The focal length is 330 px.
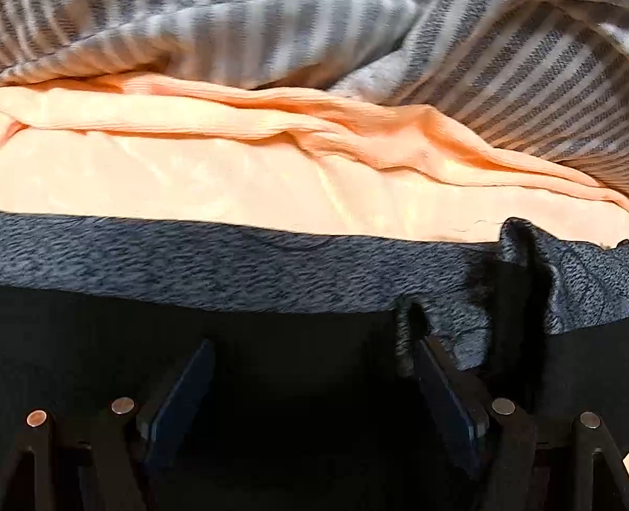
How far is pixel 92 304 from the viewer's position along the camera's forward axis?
9.5 cm

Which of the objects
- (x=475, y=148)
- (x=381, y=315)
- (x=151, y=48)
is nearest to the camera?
(x=151, y=48)

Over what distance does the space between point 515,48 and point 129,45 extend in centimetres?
14.6

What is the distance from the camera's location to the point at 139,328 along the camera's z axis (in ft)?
0.324

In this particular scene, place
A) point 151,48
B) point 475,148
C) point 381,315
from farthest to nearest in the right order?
point 475,148, point 381,315, point 151,48

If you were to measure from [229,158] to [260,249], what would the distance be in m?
0.038

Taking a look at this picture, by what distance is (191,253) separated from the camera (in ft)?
0.364

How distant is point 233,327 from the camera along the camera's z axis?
108 millimetres

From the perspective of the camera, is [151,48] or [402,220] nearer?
[151,48]

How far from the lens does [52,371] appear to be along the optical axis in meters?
0.085

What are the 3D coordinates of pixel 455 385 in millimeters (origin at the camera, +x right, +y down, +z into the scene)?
(37, 34, 75)

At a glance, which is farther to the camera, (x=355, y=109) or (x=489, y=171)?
(x=489, y=171)

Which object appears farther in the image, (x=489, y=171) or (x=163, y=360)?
(x=489, y=171)

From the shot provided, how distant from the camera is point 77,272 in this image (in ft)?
0.311

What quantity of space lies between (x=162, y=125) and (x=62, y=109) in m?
0.047

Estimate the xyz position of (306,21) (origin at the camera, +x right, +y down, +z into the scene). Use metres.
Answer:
(-0.002, -0.075, 0.086)

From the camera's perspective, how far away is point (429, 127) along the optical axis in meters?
0.137

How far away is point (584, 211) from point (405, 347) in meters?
0.173

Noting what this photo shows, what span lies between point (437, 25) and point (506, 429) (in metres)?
0.121

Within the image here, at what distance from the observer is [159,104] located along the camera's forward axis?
101mm

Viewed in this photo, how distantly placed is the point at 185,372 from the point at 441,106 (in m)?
0.146

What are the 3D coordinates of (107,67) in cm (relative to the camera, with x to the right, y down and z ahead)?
(-7.8, -7.1, 8.9)

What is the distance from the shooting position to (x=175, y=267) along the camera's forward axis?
10.8 centimetres
